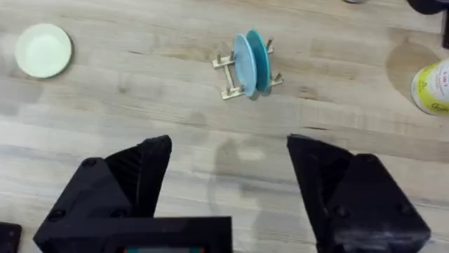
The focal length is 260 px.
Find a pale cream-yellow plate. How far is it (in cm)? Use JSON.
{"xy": [44, 49], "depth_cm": 53.5}
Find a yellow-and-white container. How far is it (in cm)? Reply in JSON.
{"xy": [431, 86], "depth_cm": 47.9}
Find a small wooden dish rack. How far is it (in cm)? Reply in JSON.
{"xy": [228, 78], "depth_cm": 52.5}
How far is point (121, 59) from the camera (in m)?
0.537
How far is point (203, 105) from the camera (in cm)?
52.9
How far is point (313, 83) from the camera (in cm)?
53.5
